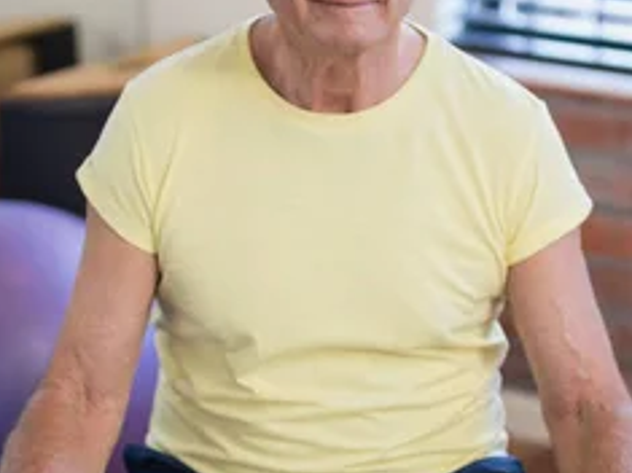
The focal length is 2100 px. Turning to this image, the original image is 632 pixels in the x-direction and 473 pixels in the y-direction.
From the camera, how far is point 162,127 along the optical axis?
205cm

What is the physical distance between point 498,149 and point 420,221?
0.11 m

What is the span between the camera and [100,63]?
3.52 metres

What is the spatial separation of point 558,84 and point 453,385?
1.32 meters

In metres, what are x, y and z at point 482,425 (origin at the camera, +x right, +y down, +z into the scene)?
(0.17, 0.19, 2.09)

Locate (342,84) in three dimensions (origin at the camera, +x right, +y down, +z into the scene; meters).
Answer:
(0.03, -0.15, 2.05)

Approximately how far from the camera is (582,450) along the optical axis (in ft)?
6.51

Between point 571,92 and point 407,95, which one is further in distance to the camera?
point 571,92

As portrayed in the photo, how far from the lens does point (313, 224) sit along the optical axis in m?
2.02

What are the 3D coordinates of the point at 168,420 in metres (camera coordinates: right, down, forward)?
(-0.15, 0.19, 2.11)

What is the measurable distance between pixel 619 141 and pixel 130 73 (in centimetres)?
78

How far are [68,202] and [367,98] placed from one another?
130cm

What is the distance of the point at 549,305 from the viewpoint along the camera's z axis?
2.03 meters

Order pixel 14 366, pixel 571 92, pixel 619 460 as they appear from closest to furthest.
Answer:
1. pixel 619 460
2. pixel 14 366
3. pixel 571 92

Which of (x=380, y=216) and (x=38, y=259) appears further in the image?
(x=38, y=259)

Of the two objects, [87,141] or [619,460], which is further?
[87,141]

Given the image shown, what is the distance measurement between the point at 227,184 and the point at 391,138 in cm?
17

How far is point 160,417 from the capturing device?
2.13m

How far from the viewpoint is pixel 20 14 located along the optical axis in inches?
136

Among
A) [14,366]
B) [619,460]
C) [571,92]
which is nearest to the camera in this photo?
[619,460]

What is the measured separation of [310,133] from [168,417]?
1.07 ft

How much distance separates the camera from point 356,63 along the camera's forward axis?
2022 mm

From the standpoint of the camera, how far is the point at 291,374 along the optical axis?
202 cm
